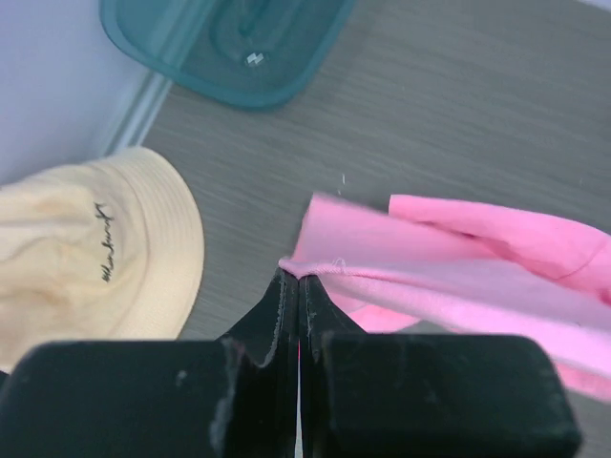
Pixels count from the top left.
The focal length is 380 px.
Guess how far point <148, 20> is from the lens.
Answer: 0.442 metres
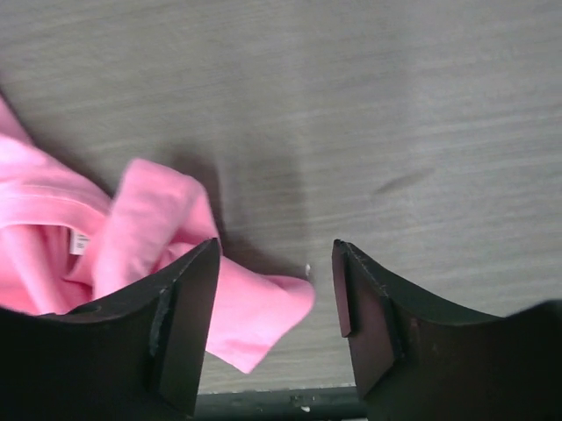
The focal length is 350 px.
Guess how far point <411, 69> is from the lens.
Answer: 0.212 metres
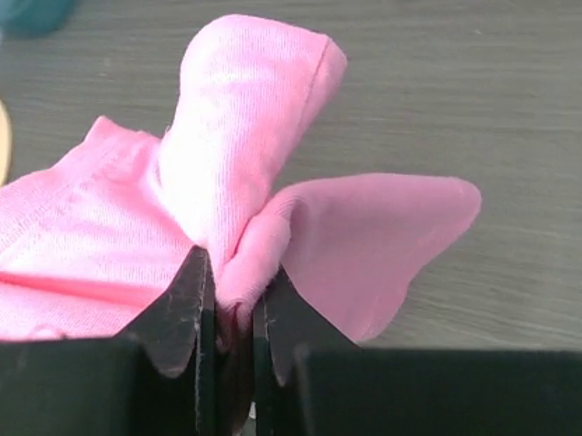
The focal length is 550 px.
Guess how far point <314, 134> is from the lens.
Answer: 0.520 metres
